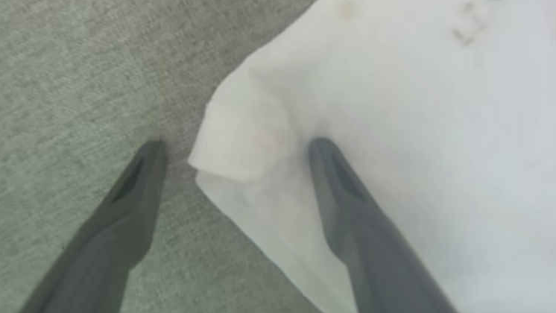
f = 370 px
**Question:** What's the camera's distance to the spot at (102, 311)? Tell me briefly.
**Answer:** About 0.066 m.

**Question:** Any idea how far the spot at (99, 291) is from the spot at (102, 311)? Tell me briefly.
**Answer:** Roughly 0.004 m in a straight line.

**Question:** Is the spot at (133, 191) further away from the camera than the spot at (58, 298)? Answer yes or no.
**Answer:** yes

